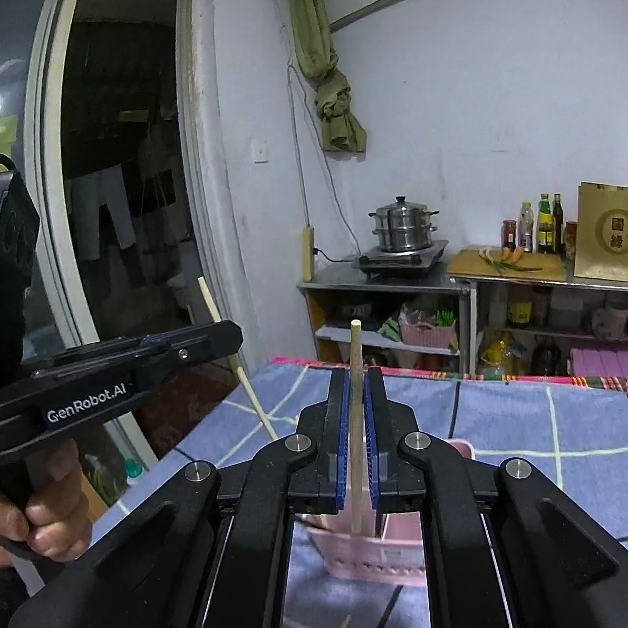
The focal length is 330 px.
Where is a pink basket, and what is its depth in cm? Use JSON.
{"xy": [414, 334], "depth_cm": 127.3}
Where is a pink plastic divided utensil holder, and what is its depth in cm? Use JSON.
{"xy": [394, 557], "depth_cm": 21.9}
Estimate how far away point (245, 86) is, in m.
1.058
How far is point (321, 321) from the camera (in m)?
1.551
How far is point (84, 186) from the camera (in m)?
1.764
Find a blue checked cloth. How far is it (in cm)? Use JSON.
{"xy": [587, 438], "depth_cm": 35.4}
